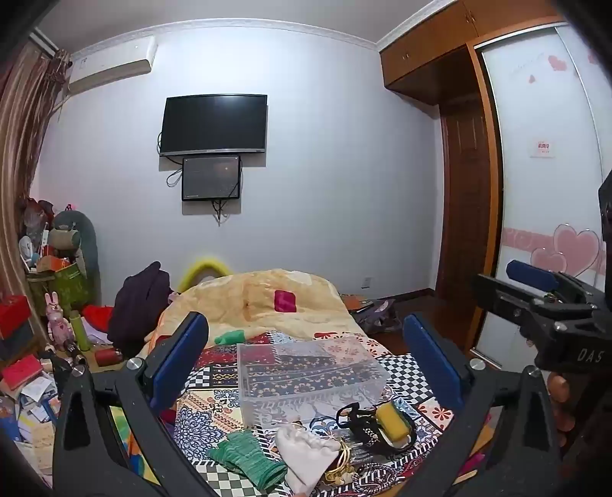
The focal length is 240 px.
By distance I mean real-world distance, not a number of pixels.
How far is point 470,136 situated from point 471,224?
81.7 cm

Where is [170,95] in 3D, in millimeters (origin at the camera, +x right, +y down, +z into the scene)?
(-980, -1098, 1223)

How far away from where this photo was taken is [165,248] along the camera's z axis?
1.431m

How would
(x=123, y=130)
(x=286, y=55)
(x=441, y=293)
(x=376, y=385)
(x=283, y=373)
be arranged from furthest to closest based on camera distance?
(x=441, y=293)
(x=286, y=55)
(x=123, y=130)
(x=283, y=373)
(x=376, y=385)

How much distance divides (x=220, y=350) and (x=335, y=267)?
1.421m

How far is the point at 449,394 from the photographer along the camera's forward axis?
65mm

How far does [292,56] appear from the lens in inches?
56.28

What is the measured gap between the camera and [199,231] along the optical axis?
1.495m

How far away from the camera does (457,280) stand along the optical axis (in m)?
1.917

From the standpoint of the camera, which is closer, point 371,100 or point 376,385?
point 376,385

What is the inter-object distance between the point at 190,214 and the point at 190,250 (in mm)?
246

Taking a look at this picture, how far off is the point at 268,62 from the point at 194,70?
569 mm

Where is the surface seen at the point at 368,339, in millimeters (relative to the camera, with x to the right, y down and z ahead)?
(198, 294, 686)

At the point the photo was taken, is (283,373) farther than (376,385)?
Yes

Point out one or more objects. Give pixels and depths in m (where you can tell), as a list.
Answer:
- black studded strap (360, 424): 0.247 m
- TV (213, 124): 1.315 m
- white cloth pouch (306, 455)
- clear plastic bin (310, 377)
- yellow quilt (268, 302): 0.833 m
- green knit glove (249, 457)

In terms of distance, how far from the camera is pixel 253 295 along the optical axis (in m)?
0.834

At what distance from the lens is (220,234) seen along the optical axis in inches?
60.80

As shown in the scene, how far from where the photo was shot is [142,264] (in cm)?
138.7
